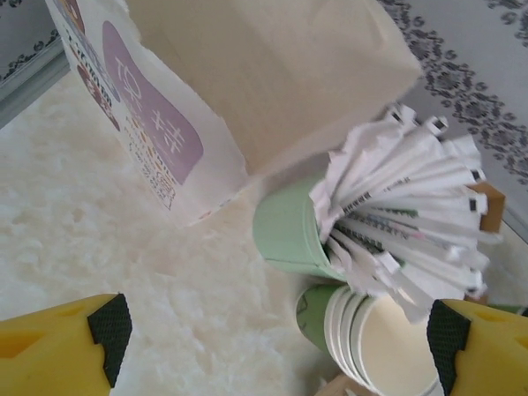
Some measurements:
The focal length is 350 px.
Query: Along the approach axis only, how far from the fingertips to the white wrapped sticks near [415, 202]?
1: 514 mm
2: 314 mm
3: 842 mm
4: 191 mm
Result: 4
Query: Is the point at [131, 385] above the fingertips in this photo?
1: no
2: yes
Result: 1
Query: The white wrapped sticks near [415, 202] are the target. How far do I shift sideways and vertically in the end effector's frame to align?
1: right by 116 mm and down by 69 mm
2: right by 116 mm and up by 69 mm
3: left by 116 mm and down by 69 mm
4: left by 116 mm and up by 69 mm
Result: 1
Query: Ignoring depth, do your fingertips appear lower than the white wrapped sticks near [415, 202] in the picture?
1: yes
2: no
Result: 1
